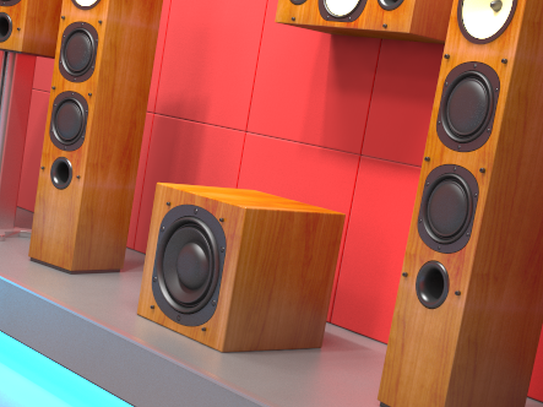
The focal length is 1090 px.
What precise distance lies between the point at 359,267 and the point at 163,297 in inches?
24.9

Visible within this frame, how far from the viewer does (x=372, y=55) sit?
3153 mm

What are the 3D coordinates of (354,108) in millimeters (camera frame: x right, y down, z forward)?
(237, -273, 3189)

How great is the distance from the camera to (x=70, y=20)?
3289 millimetres

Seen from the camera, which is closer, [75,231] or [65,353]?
[65,353]

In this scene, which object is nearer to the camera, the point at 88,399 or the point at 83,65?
the point at 88,399

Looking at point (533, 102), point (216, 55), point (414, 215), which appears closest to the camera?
point (533, 102)

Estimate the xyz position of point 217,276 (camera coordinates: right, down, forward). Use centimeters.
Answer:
(-13, 18, 265)

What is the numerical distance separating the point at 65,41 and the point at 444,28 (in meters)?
1.16

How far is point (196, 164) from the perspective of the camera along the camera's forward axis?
12.1ft

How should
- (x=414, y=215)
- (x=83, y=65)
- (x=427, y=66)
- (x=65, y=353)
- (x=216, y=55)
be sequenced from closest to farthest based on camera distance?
(x=414, y=215), (x=65, y=353), (x=427, y=66), (x=83, y=65), (x=216, y=55)

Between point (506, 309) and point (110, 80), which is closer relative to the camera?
point (506, 309)

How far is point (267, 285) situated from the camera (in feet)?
8.82

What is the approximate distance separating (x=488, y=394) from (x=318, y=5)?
1.21 m

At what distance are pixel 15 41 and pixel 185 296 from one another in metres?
1.31

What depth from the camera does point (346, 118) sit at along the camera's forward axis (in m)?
3.21

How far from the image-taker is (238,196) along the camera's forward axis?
9.25 ft

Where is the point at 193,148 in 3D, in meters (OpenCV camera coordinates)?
(-0.27, -0.19, 3.71)

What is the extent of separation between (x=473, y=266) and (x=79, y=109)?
4.90 feet

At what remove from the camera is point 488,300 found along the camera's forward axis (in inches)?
88.4

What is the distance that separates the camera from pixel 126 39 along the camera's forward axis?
3.28 meters

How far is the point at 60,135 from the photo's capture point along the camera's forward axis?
3304mm

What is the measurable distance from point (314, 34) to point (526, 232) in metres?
1.26
